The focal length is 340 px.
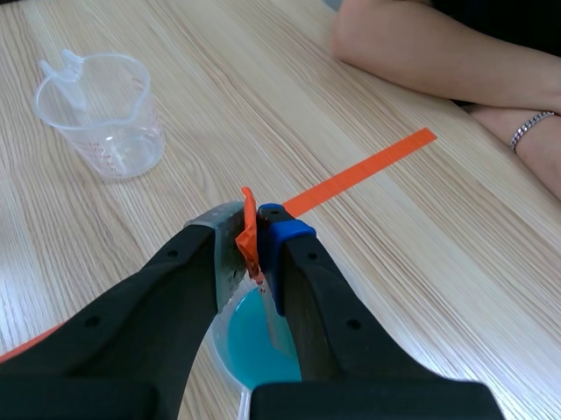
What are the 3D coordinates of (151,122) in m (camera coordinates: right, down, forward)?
(-0.120, -0.077, 0.303)

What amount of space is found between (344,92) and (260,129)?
4.76 inches

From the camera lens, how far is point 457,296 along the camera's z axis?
29.3 centimetres

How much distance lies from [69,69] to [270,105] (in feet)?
0.669

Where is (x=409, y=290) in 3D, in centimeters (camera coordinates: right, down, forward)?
(10.6, 7.1, 29.4)

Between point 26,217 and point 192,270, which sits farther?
point 26,217

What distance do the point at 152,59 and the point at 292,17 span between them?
212 millimetres

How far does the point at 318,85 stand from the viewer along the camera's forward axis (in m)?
0.429

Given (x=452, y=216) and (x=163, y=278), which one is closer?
(x=163, y=278)

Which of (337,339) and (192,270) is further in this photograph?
(192,270)

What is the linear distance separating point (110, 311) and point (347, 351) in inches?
1.78

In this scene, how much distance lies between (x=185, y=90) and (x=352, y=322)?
408 millimetres

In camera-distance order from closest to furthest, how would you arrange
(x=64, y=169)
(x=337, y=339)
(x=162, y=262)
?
(x=337, y=339)
(x=162, y=262)
(x=64, y=169)

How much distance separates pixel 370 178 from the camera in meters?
0.356

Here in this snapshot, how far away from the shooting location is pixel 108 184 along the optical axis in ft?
1.111

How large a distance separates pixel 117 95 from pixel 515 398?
43.2cm

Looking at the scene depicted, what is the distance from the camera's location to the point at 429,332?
0.906 feet

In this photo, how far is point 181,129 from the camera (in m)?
0.381

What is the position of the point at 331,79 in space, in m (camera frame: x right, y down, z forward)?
(0.058, -0.165, 0.436)

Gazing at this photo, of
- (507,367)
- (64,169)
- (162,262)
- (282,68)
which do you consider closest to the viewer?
(162,262)

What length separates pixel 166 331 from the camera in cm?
7.8

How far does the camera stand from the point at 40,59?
17.07 inches

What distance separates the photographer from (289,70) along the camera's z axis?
0.442 meters
